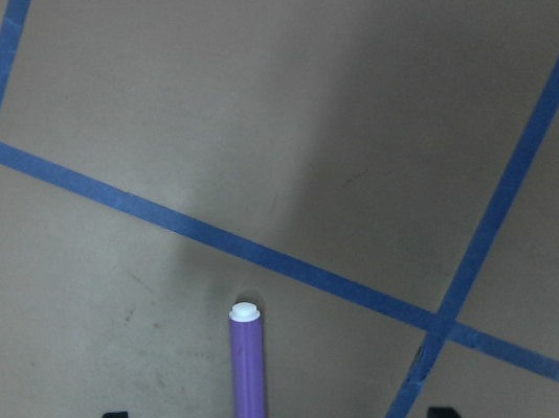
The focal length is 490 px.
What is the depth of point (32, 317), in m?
0.250
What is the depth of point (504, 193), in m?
0.227
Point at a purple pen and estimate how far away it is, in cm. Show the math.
Location: (245, 315)
Edge pixels: (234, 399), (264, 398)
Span in pixels = √((264 − 234)² + (399 − 398)²) = 30 px
Physical span ≈ 1.5 cm
Distance from the camera = focal length × physical span / span in pixels = 490 × 1.5 / 30 = 24.5 cm
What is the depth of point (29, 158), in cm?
23.4
